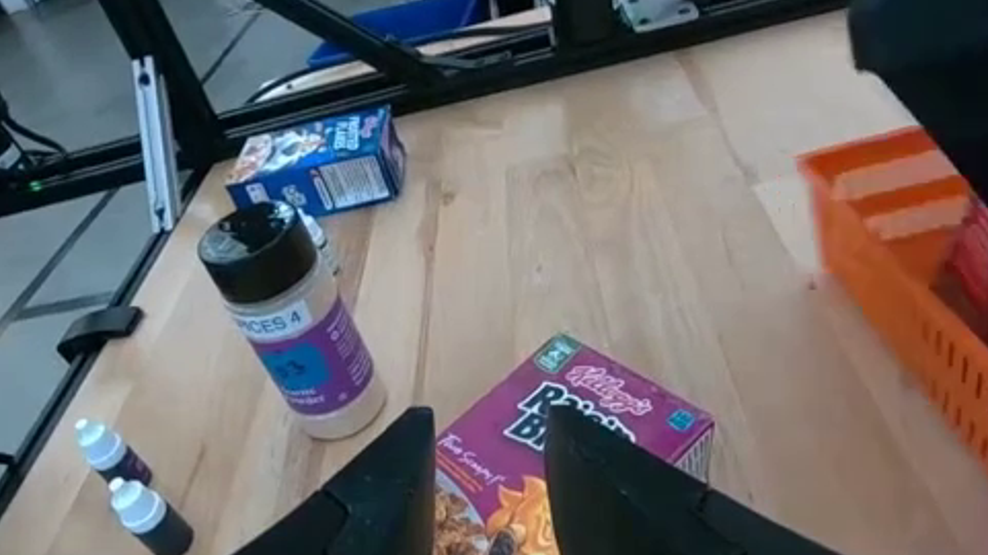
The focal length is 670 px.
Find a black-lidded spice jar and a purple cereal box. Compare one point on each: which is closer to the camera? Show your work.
Black-lidded spice jar: at (292, 315), depth ≈ 27.3 cm
Purple cereal box: at (498, 451), depth ≈ 23.7 cm
Depths: 23.7 < 27.3
Answer: purple cereal box
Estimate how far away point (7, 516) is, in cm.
35.1
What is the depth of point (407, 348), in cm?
35.8
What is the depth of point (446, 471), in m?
0.238
